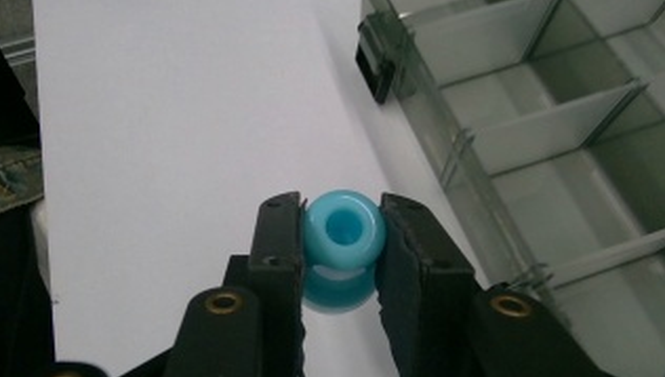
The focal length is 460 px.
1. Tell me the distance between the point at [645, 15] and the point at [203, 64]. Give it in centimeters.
20 cm
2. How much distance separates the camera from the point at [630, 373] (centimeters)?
16 cm
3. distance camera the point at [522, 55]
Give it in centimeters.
21 cm
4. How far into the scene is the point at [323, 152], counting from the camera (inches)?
8 in
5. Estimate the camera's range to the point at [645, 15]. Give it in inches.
9 in
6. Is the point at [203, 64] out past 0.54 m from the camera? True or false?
false
